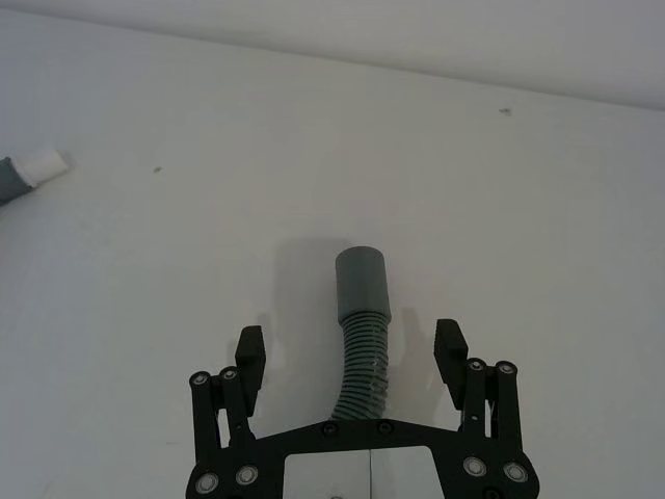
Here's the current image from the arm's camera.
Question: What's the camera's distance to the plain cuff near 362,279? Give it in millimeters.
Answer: 205 millimeters

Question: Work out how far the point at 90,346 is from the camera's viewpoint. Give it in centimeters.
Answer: 22.8 centimeters

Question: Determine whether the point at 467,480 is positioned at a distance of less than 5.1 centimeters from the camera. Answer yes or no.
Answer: no

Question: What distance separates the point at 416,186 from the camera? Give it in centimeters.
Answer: 27.9 centimeters

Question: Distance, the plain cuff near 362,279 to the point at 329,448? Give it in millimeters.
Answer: 105 millimeters

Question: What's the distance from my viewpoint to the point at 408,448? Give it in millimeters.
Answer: 107 millimeters

